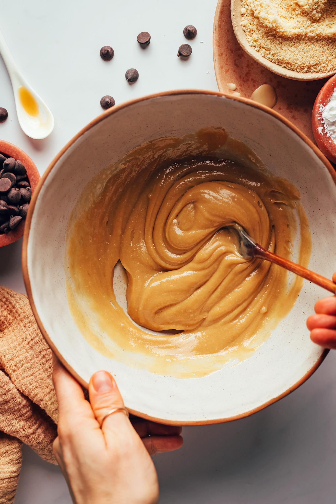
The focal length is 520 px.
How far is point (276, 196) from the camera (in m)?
0.441
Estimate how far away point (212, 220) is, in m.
0.450
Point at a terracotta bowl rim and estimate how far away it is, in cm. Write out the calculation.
Position in the image: (70, 144)
Edge pixels: (153, 418), (168, 91)
Size in the image = √((168 - 153)² + (418 - 91)²) = 327 px
True size ≈ 23.0 cm
Depth = focal length × true size / size in the image = 520 × 23.0 / 327 = 36.6 cm
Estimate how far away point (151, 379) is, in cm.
41.6
